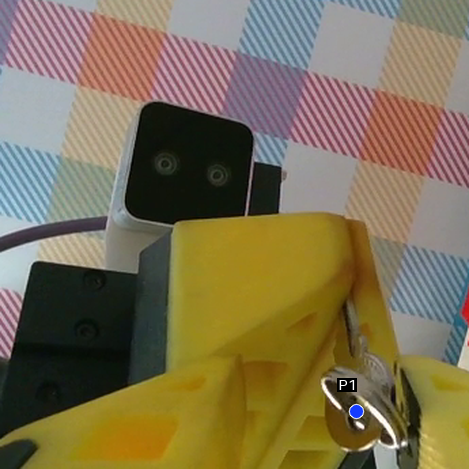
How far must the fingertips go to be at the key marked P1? 0.012 m
